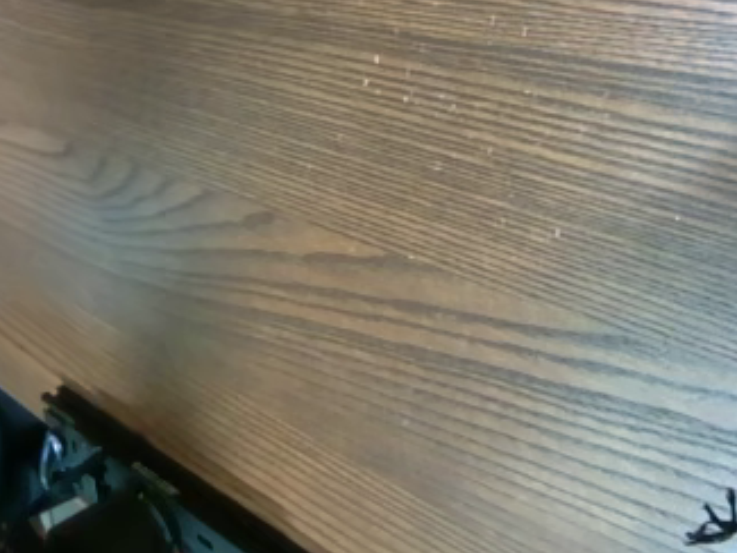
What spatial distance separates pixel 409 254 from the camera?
0.311 metres

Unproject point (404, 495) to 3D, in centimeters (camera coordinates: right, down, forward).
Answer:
(1.8, 10.8, 35.9)

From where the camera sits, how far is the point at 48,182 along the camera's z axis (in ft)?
1.621

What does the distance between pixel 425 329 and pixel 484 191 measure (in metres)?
0.070

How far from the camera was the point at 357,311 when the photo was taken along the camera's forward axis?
341mm

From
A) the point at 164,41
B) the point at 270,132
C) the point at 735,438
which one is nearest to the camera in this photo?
the point at 735,438

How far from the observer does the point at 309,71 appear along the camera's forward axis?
0.316 meters

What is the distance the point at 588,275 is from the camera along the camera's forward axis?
260mm

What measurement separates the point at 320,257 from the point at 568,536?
16.4 cm

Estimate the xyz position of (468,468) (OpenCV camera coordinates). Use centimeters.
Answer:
(4.5, 8.6, 32.6)

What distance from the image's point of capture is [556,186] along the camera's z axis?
0.258 m

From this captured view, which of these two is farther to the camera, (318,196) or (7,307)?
(7,307)

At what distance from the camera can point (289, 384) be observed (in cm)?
39.2

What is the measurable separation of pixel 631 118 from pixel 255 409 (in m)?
0.269

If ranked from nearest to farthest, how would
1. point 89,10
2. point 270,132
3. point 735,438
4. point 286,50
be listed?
point 735,438, point 286,50, point 270,132, point 89,10

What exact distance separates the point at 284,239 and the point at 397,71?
10.7cm

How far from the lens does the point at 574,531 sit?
11.71 inches

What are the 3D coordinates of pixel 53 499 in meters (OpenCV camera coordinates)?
(-0.213, 0.151, 0.491)

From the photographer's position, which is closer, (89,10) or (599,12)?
(599,12)

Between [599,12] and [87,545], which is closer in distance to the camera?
[599,12]

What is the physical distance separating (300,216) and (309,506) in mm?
173

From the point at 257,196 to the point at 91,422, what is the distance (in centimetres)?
27.3

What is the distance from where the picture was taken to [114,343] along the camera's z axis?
0.503m
